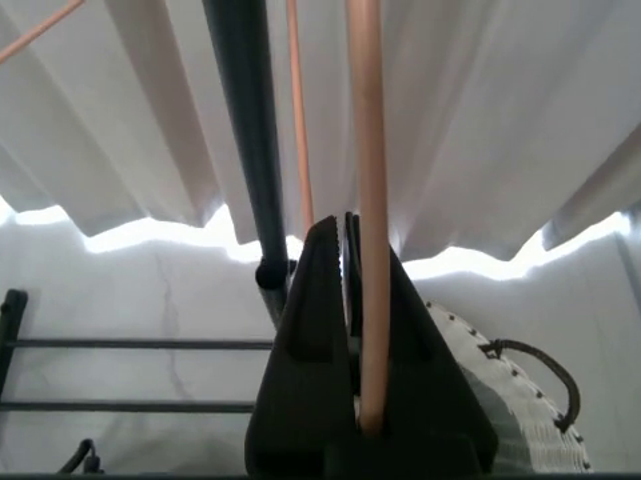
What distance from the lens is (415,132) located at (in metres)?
0.75

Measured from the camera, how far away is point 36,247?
1109mm

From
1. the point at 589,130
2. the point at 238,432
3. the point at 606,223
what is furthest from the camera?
the point at 606,223

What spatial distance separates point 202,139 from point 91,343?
1.998ft

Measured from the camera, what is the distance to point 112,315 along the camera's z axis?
106.6cm

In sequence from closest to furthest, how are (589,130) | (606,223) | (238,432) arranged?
(589,130)
(238,432)
(606,223)

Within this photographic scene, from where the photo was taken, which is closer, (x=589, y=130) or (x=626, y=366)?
(x=589, y=130)

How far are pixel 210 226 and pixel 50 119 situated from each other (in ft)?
1.48

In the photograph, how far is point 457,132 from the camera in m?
0.72

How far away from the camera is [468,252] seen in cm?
115.8

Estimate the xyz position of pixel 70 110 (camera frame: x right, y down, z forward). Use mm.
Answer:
(-440, -229, 736)

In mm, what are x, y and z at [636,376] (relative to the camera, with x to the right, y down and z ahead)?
(774, 336, 1072)

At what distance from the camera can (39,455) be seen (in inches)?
36.90

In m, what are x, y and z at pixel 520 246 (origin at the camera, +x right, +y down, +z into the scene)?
(0.484, 0.014, 1.062)

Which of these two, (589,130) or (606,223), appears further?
(606,223)

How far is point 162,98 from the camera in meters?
0.69

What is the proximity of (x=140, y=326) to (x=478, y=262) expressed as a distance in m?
0.89

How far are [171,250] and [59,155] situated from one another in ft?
1.23

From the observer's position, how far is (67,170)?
878 mm

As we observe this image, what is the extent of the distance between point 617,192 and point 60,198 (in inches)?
48.50

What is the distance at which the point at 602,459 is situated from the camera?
3.273ft

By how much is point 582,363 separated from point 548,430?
0.56 meters
